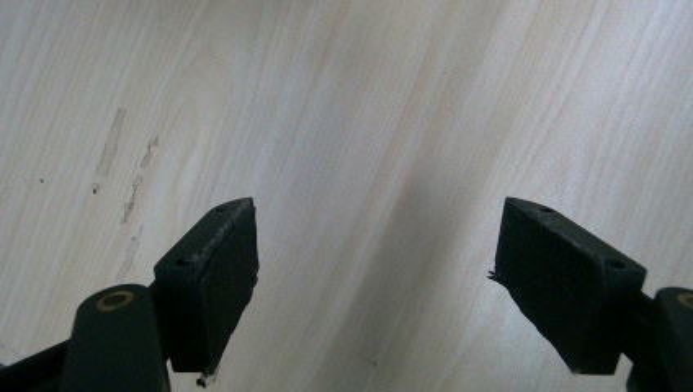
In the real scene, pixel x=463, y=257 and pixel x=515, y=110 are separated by 7.1 centimetres, point to point.
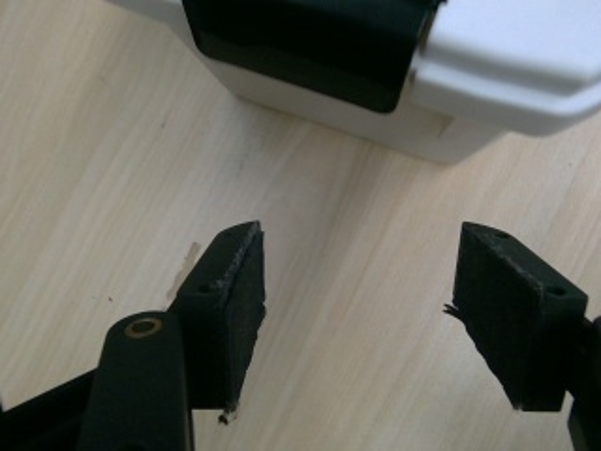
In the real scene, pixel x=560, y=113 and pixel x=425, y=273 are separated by 14.5 centimetres, point to point.
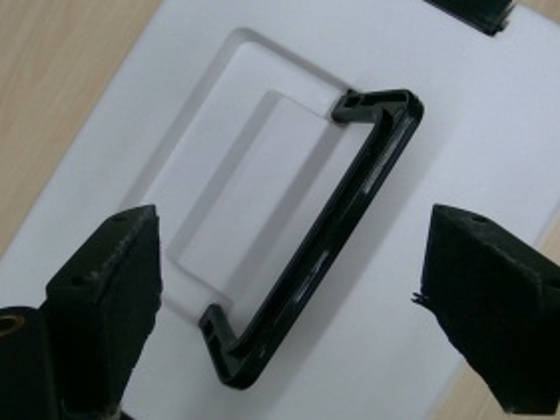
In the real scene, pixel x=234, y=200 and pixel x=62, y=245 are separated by 7.1 centimetres, point to point.
